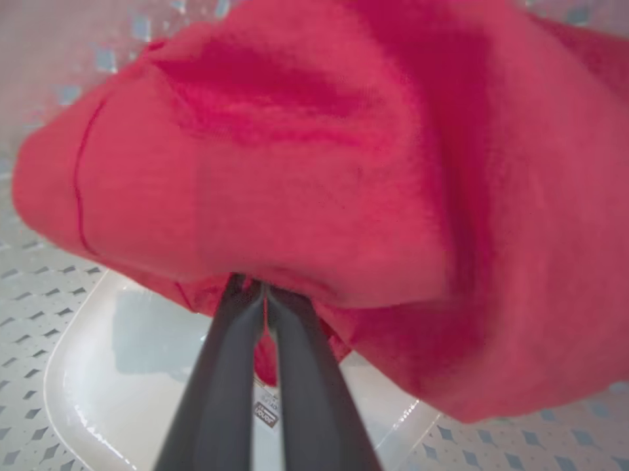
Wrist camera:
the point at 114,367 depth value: 18 cm.
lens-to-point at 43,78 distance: 7 cm.
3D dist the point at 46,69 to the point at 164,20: 4 cm.
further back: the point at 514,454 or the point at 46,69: The point at 514,454.
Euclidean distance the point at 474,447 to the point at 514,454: 2 cm.
